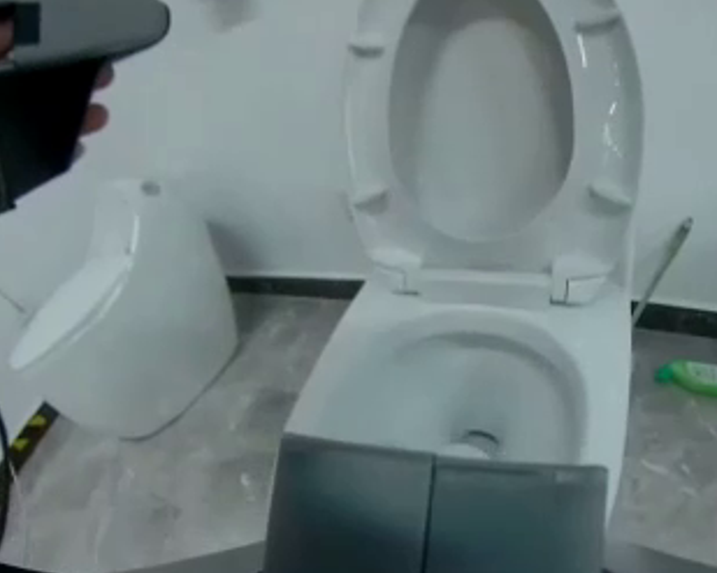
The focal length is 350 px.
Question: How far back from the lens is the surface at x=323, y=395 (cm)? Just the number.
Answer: 39.3

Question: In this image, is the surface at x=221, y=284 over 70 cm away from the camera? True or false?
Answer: True

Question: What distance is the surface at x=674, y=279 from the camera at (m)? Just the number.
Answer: 0.618

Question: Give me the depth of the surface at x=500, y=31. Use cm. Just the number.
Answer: 34.8

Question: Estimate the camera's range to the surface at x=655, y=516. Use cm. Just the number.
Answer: 39.0

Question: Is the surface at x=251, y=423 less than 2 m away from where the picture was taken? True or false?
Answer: True

